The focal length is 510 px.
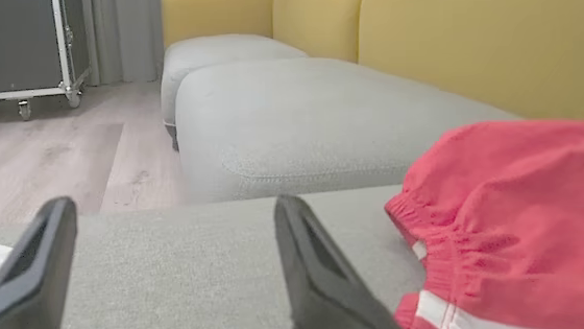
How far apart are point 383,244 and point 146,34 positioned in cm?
347.2

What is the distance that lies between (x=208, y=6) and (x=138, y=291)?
2.693m

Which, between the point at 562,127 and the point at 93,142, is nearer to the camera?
the point at 562,127

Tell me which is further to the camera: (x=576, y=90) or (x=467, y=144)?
(x=576, y=90)

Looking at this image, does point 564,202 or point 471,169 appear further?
point 471,169

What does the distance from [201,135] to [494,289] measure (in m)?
0.745

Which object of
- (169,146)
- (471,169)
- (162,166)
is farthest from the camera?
(169,146)

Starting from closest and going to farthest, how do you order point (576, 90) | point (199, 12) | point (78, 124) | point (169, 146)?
point (576, 90), point (169, 146), point (78, 124), point (199, 12)

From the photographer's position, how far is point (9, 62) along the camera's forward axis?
2.357 meters

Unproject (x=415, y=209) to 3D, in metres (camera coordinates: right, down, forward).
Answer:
(0.084, 0.032, 0.388)

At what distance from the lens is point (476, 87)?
1176mm

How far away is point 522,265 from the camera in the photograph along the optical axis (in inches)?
12.85

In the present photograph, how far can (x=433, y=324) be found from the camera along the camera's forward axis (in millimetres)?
274

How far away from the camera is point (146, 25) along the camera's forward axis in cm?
353.2

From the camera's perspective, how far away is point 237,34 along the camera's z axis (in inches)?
105.58

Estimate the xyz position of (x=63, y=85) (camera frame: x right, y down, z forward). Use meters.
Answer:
(-1.170, -0.416, 2.472)

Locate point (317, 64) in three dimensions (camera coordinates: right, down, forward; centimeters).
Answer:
(6.8, -28.7, 152.7)

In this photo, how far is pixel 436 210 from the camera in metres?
0.387

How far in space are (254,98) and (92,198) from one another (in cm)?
72.3

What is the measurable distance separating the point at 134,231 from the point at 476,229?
26.5 cm

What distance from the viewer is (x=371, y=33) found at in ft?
5.564

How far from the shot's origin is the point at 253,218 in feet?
1.517

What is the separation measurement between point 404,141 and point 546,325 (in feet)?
1.750
